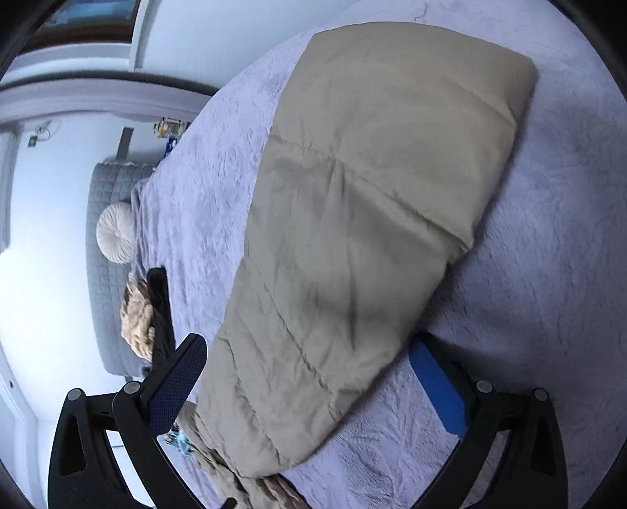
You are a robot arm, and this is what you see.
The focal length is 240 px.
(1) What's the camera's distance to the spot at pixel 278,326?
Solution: Roughly 0.167 m from the viewpoint.
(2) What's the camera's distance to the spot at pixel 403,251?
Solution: Roughly 0.091 m from the viewpoint.
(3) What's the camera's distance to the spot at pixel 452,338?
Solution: Roughly 0.090 m from the viewpoint.
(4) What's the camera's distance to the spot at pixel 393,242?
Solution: Roughly 0.094 m from the viewpoint.
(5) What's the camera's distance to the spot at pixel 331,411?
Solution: Roughly 0.125 m from the viewpoint.
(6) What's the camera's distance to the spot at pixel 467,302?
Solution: Roughly 0.085 m from the viewpoint.
